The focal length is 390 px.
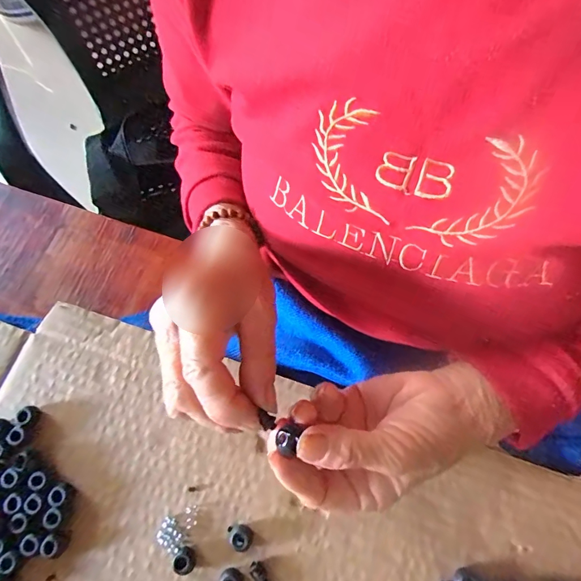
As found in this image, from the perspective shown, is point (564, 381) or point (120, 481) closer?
point (564, 381)

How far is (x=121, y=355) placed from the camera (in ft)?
1.011

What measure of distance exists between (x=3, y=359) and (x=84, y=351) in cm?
6.2

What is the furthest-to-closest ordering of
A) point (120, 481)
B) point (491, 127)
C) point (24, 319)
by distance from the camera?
point (24, 319) > point (120, 481) > point (491, 127)

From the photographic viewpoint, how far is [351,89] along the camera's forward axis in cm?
16.5

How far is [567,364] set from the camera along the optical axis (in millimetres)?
237

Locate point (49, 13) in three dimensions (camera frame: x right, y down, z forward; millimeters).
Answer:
(-348, -400, 560)

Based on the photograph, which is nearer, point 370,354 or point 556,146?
point 556,146

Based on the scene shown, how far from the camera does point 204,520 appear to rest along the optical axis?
0.269 m

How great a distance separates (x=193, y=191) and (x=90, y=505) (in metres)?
0.240

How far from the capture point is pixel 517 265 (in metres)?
0.203

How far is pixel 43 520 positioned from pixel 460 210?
0.324 m

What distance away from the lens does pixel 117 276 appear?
356 mm

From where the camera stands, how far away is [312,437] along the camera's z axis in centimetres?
19.9

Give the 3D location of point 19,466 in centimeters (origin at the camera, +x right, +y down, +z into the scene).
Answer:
(-18.8, 12.3, 26.9)

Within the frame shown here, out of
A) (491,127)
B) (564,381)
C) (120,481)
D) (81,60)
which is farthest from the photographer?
(81,60)

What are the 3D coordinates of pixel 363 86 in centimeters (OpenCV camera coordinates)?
(3.1, -8.5, 16.1)

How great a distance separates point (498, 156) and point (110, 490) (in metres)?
0.315

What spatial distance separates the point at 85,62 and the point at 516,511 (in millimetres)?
797

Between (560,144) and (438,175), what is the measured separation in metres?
0.047

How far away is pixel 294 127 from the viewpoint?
20.1cm

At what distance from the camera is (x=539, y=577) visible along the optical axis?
0.250m
